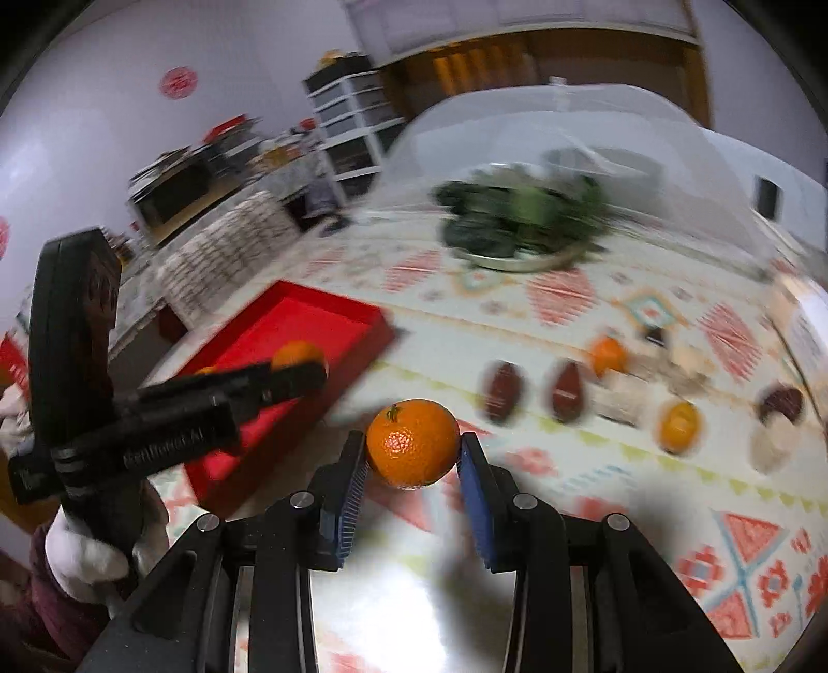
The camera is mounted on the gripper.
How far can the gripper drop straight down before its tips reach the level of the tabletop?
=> 3.1 inches
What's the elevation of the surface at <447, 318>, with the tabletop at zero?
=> 0.0 inches
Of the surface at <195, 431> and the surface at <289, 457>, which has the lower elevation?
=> the surface at <289, 457>
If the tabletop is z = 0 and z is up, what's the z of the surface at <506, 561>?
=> 4.2 inches
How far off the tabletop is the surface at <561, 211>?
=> 2.3 inches
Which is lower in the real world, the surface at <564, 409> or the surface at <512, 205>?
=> the surface at <564, 409>
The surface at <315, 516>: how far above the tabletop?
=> 4.7 inches
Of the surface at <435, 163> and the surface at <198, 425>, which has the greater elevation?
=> the surface at <198, 425>
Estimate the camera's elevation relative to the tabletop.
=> 7.5 inches
